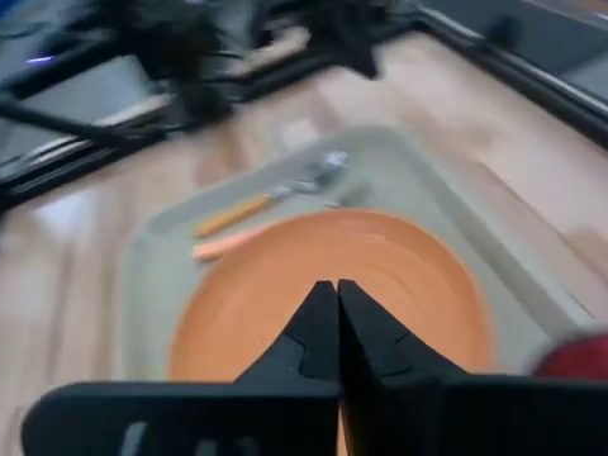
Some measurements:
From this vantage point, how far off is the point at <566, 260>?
That's 340 mm.
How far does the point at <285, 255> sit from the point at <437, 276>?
Roughly 144 mm in a straight line.
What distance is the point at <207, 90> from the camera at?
That's 623 mm.
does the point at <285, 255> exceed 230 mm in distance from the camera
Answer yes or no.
yes
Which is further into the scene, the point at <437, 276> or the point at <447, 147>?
The point at <447, 147> is deeper.
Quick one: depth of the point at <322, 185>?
I'd estimate 477 mm.
